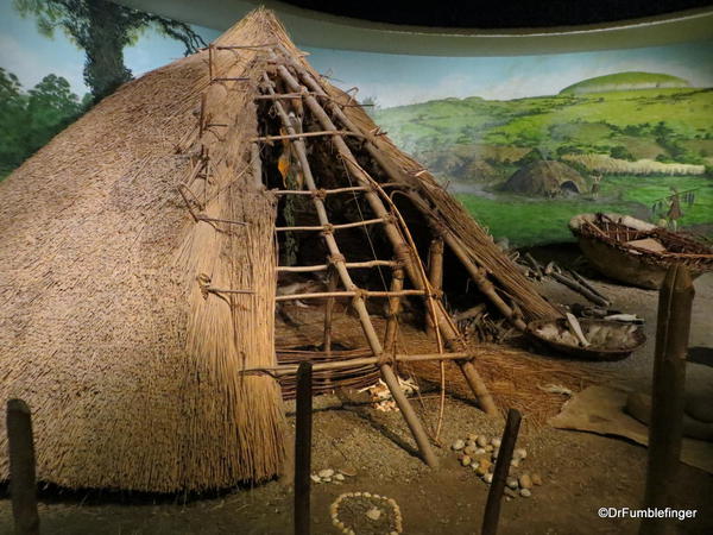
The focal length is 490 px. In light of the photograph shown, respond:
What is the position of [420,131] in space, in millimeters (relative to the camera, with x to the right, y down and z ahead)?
(903, -1933, 7031)

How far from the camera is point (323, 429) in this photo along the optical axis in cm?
271

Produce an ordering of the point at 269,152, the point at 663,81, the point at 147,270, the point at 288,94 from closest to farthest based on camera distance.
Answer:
the point at 147,270, the point at 288,94, the point at 269,152, the point at 663,81

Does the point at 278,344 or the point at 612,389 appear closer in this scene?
the point at 612,389

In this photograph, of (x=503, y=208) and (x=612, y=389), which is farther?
(x=503, y=208)

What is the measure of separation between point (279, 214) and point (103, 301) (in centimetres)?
277

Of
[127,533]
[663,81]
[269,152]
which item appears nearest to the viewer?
[127,533]

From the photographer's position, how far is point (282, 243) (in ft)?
16.3

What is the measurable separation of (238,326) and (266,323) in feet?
0.47

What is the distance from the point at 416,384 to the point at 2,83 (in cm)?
396

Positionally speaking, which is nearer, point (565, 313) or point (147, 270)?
point (147, 270)

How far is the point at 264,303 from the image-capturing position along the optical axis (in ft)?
7.84

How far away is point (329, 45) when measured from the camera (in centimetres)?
566

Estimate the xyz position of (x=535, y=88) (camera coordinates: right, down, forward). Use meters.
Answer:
(2.33, -2.33, 6.46)

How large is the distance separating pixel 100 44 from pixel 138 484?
396 centimetres

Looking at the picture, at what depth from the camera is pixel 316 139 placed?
3.97 meters

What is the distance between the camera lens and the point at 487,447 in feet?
8.31

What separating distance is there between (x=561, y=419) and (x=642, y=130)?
5116 millimetres

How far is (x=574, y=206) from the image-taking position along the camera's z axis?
22.3 ft

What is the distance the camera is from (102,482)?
1.90 metres

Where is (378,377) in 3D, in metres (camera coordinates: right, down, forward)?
(0.14, 0.72, 3.24)

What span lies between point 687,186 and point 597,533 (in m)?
5.50

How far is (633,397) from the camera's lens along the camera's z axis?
2.79 meters
